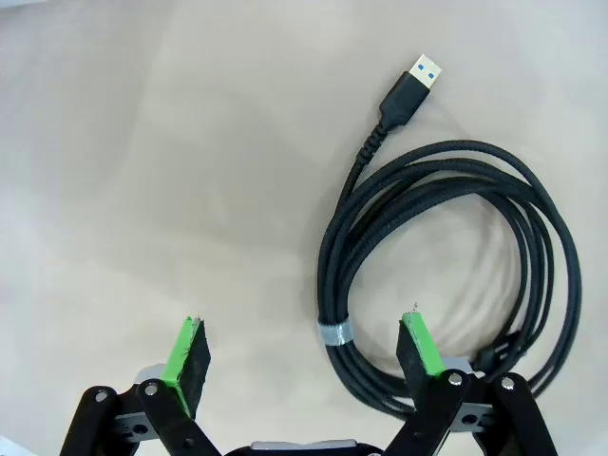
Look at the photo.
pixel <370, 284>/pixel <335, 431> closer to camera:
pixel <370, 284>
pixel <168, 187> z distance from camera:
15 centimeters
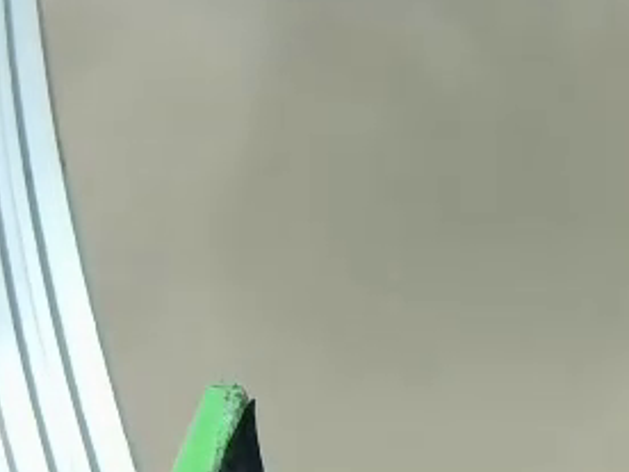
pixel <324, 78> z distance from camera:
42 centimeters
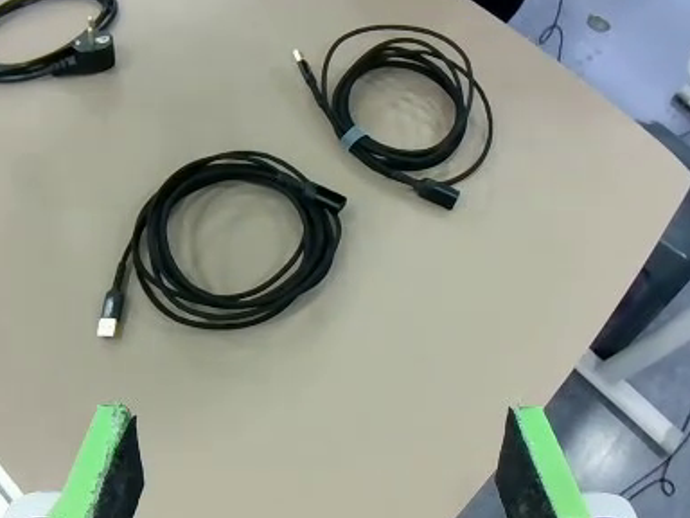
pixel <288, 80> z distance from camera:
56 centimeters
